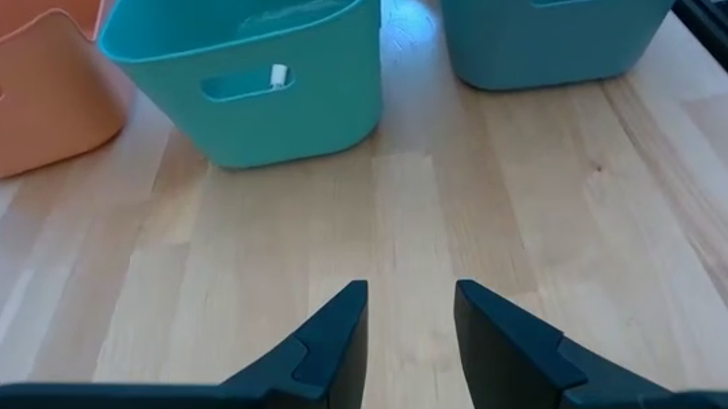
I need the actual distance from the point at (656,213) to the point at (661,366), not the on-screen one. Give it in centimetres. Digits only. 10.0
Can you tell me whether the point at (661,366) or the point at (260,124) is closer to the camera? point at (661,366)
Please report the distance between the lens and the point at (481,77). Give it in centimetres. Digits only. 35.3
From where this photo was taken, how far away is the point at (335,101), in centimetres? Digits only. 30.7
